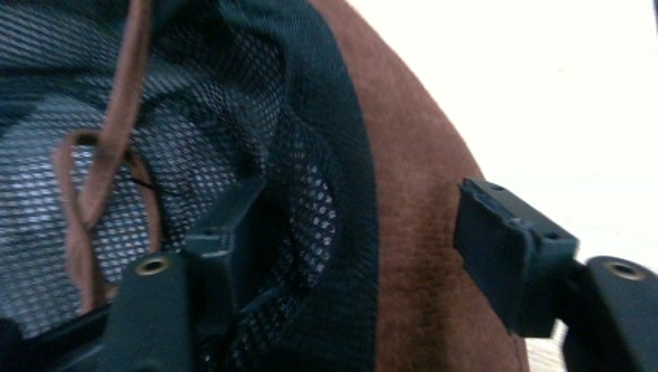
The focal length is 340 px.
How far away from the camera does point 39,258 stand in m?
0.11

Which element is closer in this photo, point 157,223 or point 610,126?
point 157,223

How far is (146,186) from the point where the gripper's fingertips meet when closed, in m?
0.08

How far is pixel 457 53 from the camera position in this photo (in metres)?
0.19

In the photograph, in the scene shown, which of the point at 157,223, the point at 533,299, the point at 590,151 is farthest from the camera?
the point at 590,151

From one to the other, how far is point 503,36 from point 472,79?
0.04 meters

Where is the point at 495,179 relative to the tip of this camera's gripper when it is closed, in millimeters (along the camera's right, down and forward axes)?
(72, -10, 50)

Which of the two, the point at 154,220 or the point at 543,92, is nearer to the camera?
the point at 154,220

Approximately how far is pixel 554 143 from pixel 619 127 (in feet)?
0.14

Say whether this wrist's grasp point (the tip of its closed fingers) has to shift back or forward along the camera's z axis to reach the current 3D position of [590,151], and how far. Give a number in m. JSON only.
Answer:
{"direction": "forward", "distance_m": 0.062}

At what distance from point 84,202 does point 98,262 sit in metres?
0.02

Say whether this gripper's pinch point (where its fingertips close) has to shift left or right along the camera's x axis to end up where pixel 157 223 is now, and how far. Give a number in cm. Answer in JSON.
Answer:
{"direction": "left", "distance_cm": 7.3}

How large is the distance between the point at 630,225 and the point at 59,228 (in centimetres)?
24.2

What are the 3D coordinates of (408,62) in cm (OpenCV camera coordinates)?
(4.4, -6.8, 18.6)

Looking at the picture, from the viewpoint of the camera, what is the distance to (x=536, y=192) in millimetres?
161

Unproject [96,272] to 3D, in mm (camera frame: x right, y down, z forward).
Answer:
(-78, 29, 114)

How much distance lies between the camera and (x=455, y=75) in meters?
0.18

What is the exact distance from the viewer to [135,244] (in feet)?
0.40

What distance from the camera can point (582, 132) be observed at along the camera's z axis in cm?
17.8

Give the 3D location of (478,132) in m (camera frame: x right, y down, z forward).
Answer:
(0.077, -0.027, 0.172)

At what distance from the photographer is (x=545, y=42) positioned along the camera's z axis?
201 millimetres

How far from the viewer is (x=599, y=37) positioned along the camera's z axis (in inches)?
8.16

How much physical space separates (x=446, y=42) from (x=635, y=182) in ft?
0.40

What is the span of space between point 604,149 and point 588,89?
0.129ft

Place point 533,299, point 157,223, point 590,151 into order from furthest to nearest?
point 590,151 > point 157,223 > point 533,299

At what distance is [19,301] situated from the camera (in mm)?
107

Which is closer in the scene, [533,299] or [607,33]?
[533,299]
